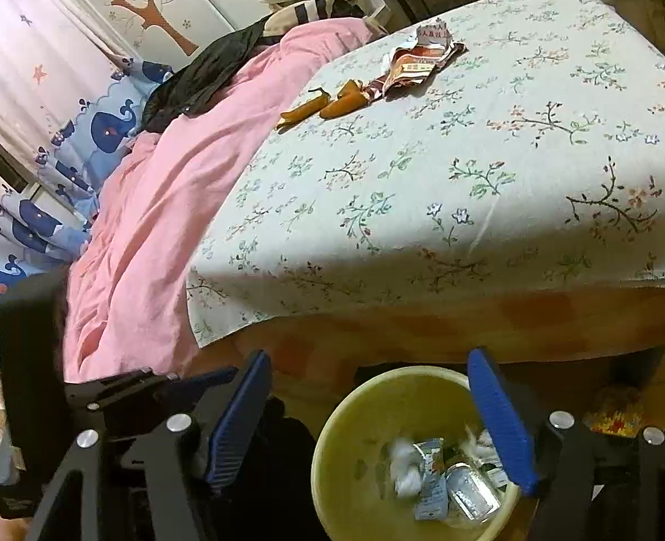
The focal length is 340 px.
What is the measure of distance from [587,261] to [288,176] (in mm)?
289

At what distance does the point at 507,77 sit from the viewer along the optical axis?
0.231 m

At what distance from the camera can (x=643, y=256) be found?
0.131 m

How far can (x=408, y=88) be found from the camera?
0.323 m

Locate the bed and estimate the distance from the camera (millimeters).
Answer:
(481, 185), 177 millimeters

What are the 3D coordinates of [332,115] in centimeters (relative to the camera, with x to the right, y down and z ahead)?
(-0.3, -18.6, 38.3)

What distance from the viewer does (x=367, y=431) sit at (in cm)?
38.0

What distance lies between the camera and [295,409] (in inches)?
19.46

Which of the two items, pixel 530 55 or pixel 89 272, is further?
pixel 89 272

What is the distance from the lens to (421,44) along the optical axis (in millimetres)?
336

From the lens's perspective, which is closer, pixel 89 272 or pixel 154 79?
pixel 89 272

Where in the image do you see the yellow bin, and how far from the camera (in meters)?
[353,517], 0.317 meters

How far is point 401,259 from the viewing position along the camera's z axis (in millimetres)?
211

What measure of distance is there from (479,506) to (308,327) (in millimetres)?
343

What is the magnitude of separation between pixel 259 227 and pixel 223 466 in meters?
0.263

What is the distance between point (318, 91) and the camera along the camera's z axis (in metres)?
0.502

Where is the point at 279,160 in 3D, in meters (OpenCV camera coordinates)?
(-0.067, -0.135, 0.401)

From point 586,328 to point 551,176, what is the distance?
165 millimetres

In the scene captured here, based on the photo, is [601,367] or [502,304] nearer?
[502,304]
